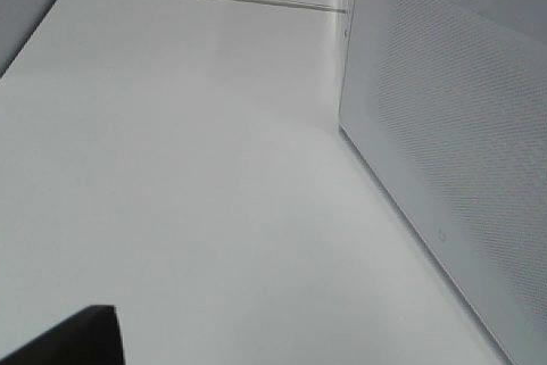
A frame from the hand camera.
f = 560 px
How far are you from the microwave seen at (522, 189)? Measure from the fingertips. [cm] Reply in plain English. It measures 23 cm.
